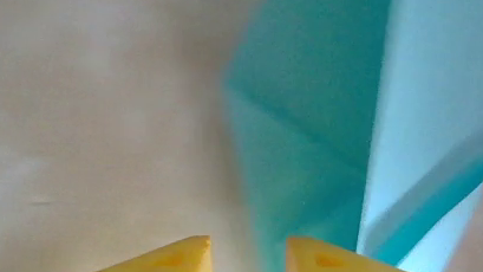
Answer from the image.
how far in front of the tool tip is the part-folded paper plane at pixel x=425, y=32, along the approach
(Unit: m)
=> 0.072 m
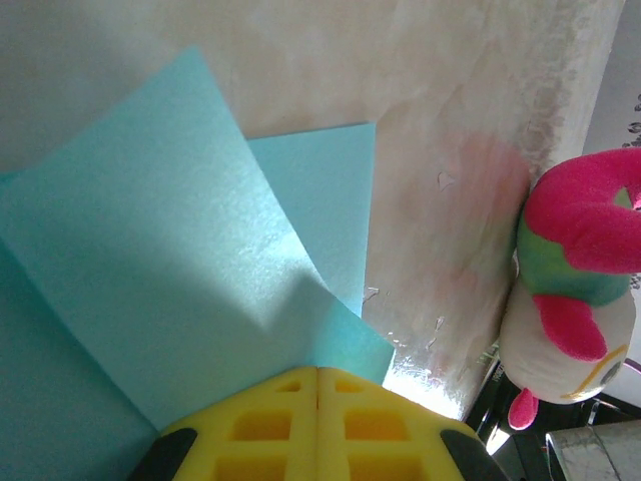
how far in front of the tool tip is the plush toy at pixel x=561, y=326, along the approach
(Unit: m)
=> 0.131 m
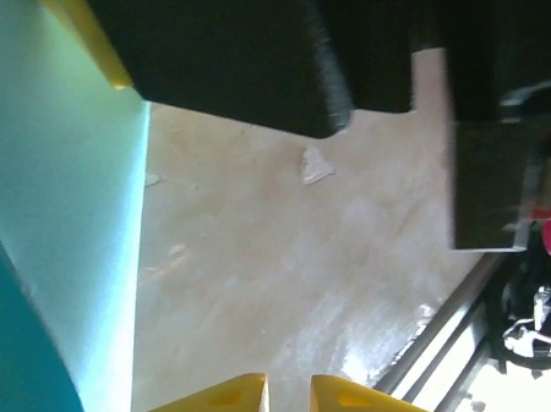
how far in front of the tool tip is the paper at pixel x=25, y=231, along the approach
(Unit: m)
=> 0.019 m
